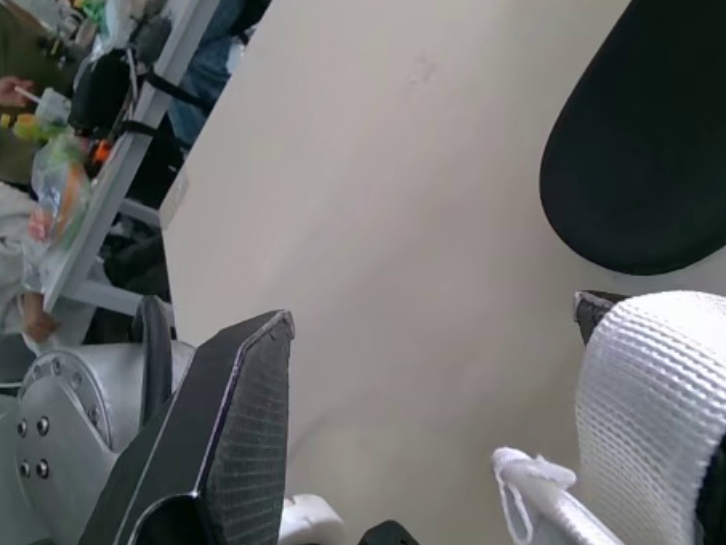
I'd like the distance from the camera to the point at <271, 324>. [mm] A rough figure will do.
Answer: 94 millimetres
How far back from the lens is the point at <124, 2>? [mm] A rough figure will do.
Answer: 1363 millimetres
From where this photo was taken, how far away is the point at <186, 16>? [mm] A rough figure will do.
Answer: 1255 millimetres
